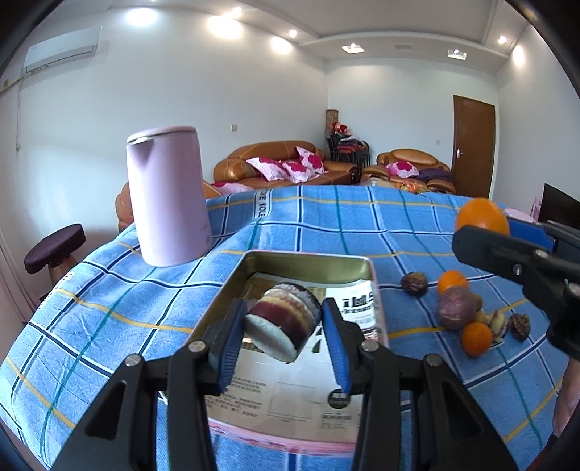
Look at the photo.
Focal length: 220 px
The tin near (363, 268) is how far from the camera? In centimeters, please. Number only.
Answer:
24.4
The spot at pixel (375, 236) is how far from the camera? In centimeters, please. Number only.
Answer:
38.1
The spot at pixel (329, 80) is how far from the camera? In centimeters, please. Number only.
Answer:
359.1
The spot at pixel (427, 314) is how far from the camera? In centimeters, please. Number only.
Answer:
20.9
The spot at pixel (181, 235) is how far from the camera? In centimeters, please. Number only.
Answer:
31.8
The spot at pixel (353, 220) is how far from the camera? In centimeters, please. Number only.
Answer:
41.5
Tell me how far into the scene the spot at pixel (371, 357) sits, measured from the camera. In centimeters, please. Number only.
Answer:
6.9
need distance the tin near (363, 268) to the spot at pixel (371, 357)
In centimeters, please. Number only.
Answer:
18.5
